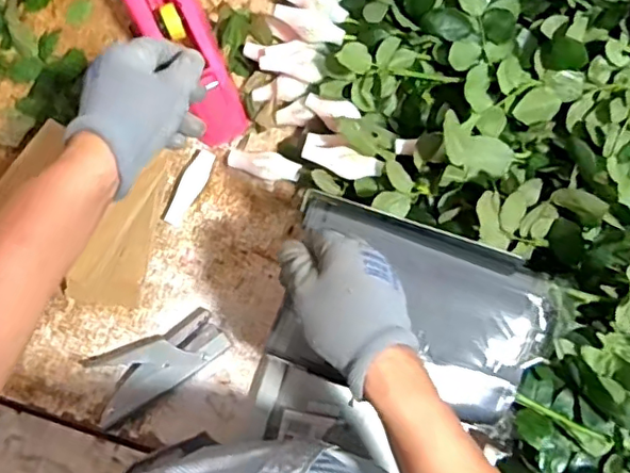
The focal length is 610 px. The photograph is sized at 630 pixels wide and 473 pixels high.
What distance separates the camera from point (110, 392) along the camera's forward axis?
25.92 inches

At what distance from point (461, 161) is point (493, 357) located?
0.614 ft

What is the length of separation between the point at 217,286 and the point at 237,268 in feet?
0.095

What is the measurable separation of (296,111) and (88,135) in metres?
0.305

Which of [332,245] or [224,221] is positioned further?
[224,221]

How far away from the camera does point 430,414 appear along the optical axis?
391 mm

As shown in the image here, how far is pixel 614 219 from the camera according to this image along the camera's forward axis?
625mm

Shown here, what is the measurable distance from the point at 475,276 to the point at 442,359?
77 mm

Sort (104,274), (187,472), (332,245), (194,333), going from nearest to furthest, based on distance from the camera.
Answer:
1. (187,472)
2. (332,245)
3. (104,274)
4. (194,333)

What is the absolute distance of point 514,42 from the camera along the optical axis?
62.3 centimetres

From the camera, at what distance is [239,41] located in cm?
72.2

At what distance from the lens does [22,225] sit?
0.395 meters

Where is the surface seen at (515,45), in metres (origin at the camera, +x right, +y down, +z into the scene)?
(0.208, -0.198, 0.623)

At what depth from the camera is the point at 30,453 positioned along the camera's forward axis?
1.180 m

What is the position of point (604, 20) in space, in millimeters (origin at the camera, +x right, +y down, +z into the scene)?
(298, -222, 616)

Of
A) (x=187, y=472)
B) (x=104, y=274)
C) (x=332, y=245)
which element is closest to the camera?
(x=187, y=472)

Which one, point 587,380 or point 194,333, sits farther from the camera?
point 194,333

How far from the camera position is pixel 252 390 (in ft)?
2.155

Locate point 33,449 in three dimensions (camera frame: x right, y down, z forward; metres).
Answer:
(-0.536, 0.404, 1.184)

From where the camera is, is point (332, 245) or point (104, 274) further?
point (104, 274)

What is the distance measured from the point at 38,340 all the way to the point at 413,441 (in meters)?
0.460

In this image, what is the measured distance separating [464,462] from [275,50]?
479 millimetres

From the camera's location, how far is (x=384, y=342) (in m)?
0.408
